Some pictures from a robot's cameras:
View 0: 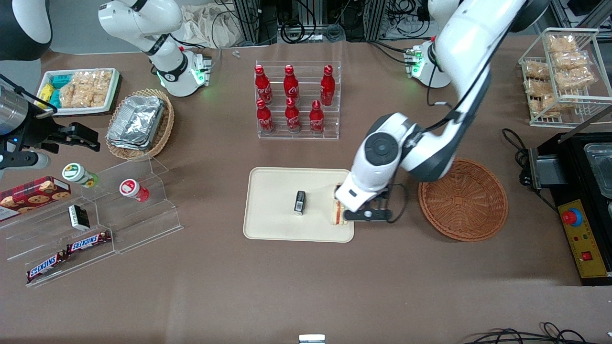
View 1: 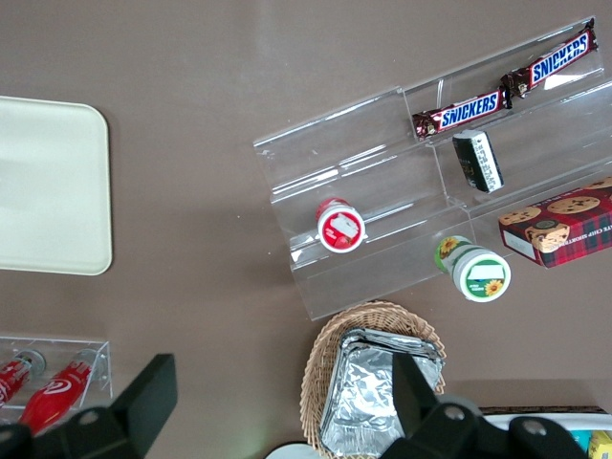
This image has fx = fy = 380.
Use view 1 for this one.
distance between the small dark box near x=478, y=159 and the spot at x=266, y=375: 47.2 centimeters
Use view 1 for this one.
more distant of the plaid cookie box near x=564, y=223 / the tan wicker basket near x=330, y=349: The tan wicker basket
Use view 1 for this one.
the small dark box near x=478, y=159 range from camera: 44.2 centimeters
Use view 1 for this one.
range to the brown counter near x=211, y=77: 52.8 centimeters
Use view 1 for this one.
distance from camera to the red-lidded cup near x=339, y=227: 40.7 centimeters
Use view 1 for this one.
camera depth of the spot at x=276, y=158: 55.6 centimeters
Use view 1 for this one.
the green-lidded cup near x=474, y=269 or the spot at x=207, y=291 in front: The green-lidded cup near x=474, y=269
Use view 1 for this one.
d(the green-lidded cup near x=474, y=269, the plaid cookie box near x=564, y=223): 11.1 centimeters
